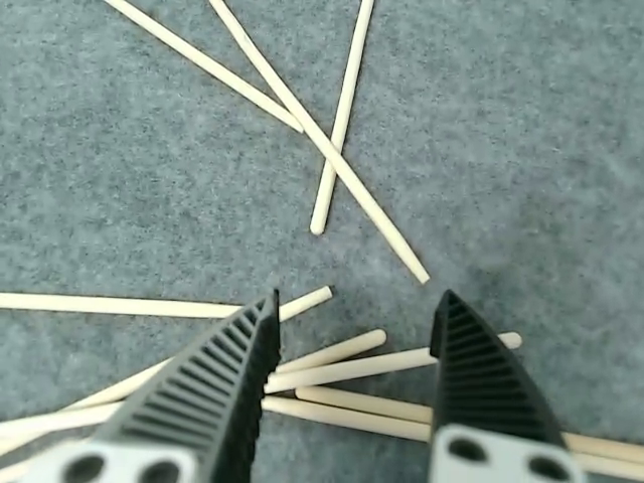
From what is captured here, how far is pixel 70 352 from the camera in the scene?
0.162m

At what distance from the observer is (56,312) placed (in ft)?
0.547

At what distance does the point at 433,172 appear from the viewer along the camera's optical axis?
0.626 feet

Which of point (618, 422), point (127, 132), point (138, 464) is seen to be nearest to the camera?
point (138, 464)

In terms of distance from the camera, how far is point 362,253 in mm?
178

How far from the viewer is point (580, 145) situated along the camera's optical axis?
0.648ft

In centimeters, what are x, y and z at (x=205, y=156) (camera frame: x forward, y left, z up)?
(19.0, 4.9, 3.6)

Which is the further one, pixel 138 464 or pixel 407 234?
pixel 407 234

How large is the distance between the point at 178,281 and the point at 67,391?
0.171ft

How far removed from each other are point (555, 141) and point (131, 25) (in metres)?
0.198

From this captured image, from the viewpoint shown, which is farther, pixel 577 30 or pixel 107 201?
pixel 577 30

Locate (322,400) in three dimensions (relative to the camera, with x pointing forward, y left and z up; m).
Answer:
(0.158, 0.000, -0.055)

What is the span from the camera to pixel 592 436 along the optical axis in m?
0.159

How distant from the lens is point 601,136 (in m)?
0.199

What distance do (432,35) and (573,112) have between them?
0.238ft

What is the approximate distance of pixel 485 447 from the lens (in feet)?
0.242

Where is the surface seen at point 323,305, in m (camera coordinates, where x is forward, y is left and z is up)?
(0.171, 0.000, -0.023)

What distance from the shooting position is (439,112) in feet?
0.659

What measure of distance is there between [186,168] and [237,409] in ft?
0.409

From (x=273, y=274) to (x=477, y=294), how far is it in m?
0.079

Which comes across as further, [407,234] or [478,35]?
[478,35]

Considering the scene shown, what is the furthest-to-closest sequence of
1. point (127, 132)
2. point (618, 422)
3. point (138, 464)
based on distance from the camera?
point (127, 132) → point (618, 422) → point (138, 464)

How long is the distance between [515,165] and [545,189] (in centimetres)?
1.6
